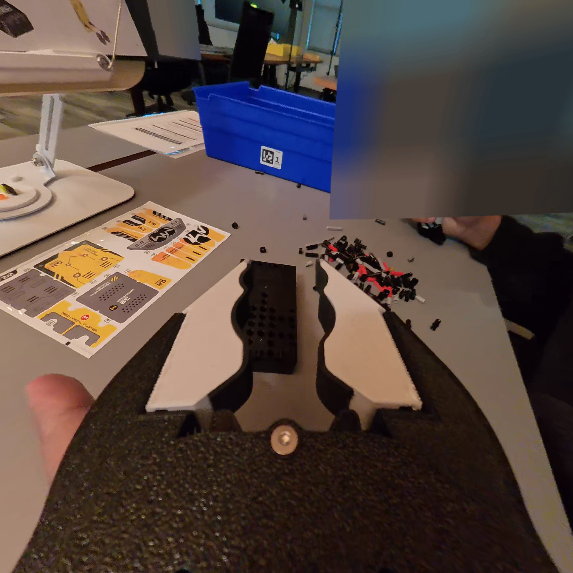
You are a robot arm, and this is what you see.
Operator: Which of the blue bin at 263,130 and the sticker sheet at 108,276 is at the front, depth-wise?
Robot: The sticker sheet.
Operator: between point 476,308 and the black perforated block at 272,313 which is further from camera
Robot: Point 476,308.
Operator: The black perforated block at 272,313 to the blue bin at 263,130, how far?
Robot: 13.6 in.
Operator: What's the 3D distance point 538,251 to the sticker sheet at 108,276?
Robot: 20.6 in.
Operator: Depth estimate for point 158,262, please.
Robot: 10.0 in.
